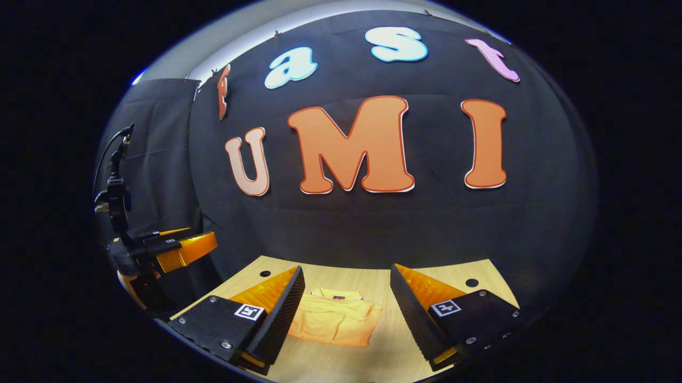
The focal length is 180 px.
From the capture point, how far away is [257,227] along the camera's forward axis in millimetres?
736

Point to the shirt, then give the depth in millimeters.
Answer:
(334,321), 368 millimeters

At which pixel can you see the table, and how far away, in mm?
[383, 279], 565 mm

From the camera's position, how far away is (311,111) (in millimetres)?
486

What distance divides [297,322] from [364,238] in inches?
15.87

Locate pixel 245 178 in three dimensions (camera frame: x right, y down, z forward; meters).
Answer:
(-0.426, -0.085, 0.673)

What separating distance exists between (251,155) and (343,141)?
412mm

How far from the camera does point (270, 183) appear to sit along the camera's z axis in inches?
24.77

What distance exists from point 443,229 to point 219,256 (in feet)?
3.893

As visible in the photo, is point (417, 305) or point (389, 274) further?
point (389, 274)

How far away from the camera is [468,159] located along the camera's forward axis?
39.4cm

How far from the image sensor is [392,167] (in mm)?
471

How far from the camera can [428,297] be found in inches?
3.20

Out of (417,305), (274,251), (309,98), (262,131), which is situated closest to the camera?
(417,305)

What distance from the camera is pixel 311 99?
47.9 centimetres

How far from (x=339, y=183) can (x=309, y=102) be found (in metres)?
0.327

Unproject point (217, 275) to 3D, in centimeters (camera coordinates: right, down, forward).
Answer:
(-72.6, 52.6, 69.1)

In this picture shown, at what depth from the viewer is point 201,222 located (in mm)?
779

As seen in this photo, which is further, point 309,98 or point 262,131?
point 262,131
